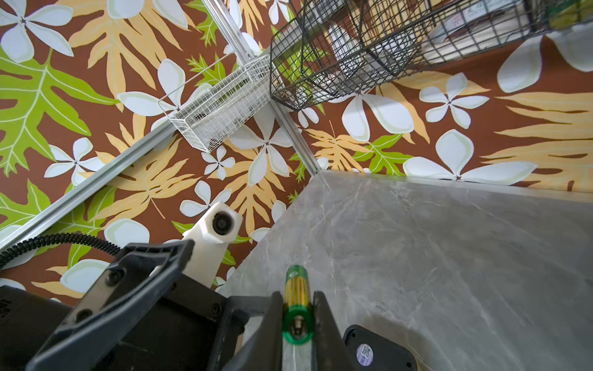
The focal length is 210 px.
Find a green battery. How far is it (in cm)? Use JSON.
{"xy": [296, 289], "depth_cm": 9.8}
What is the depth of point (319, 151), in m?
0.757
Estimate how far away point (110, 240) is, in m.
0.518
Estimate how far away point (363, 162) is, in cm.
63.5
